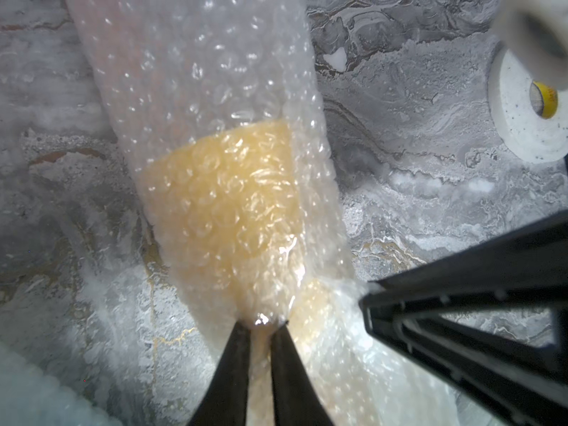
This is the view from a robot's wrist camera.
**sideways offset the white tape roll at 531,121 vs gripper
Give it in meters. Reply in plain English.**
Probably 0.263 meters to the right.

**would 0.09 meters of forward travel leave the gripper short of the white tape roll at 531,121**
Yes

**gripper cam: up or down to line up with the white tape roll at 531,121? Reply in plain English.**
Up, in the camera frame.

